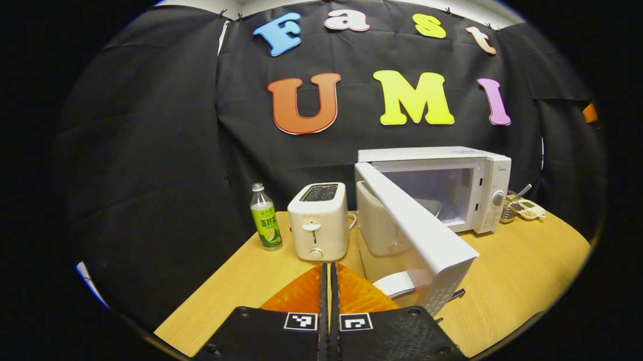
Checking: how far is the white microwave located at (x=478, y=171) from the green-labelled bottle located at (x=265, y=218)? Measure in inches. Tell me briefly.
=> Roughly 21.0 inches in a straight line.
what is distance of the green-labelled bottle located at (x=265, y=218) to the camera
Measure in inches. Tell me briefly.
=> About 17.0 inches from the camera.
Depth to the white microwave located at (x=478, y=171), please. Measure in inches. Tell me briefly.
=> It's about 12.9 inches away.
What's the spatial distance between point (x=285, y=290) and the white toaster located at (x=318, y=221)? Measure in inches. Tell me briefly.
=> About 10.8 inches, straight-line.
